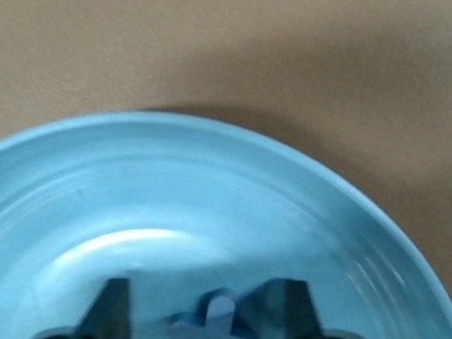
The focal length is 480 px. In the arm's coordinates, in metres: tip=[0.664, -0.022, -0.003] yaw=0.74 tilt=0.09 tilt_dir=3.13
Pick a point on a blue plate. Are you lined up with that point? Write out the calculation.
Blue plate: at (186, 206)
Where the gripper would land: (205, 321)
Gap right in the picture: about -0.005 m
Gap up in the picture: about 0.041 m
Picture right, in the arm's axes = (cos(yaw), sin(yaw)) = (cos(0.74), sin(0.74)) = (0.738, 0.674)
Picture up, in the arm's axes = (-sin(yaw), cos(yaw)) = (-0.674, 0.738)
Move = gap right * picture right + gap up * picture up = -0.005 * (0.738, 0.674) + 0.041 * (-0.674, 0.738) = (-0.031, 0.027) m
Goal = tip + move = (0.664, -0.022) + (-0.031, 0.027) = (0.633, 0.005) m
Distance to move = sqrt((-0.031)^2 + 0.027^2) = 0.041 m
Lined up (within 0.02 m)? 0.041 >= 0.02, so no
